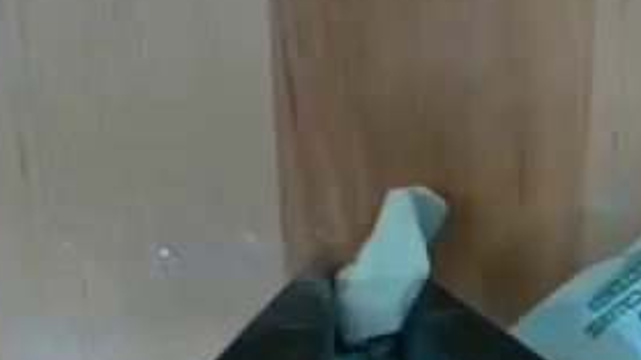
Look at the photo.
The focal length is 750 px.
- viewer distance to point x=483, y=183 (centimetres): 9.8
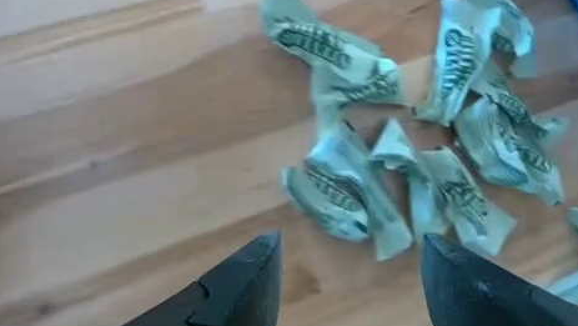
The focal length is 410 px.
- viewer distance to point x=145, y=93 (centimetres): 17.1
